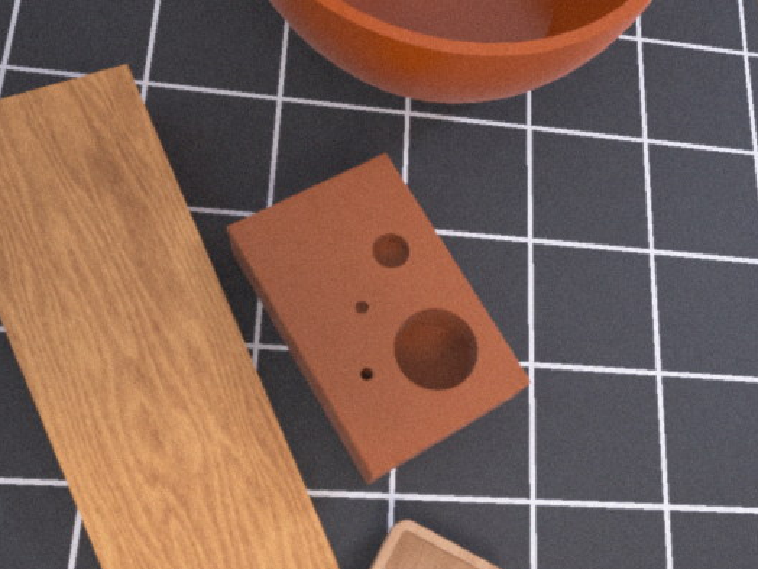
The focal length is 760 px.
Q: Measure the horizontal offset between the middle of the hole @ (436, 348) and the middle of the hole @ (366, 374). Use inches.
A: 1
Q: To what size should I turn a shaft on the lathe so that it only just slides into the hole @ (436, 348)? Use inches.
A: 1
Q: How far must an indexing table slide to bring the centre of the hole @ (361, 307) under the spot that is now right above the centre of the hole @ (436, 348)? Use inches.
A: 1
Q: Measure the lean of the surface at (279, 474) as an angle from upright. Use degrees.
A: 82
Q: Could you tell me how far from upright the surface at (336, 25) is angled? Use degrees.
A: 4
